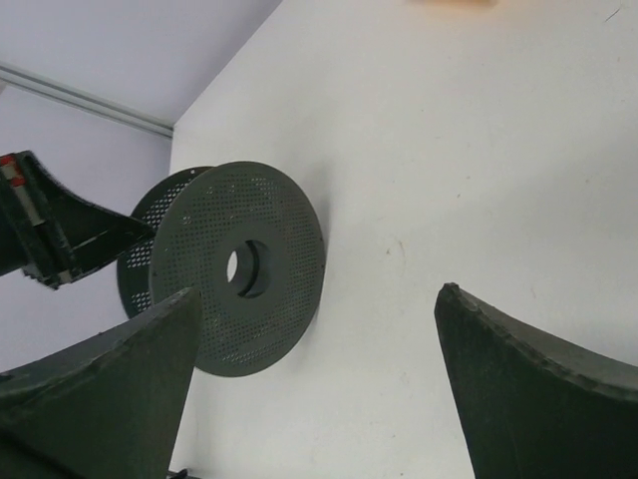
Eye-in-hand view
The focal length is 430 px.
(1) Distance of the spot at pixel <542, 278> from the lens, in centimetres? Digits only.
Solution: 29.7
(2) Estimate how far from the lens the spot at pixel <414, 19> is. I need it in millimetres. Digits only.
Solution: 445
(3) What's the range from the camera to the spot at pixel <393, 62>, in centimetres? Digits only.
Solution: 45.8
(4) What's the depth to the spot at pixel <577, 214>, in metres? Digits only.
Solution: 0.287
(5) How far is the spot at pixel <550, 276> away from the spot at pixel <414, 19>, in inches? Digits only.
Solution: 11.9
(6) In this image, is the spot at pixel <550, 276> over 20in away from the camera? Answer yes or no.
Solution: No
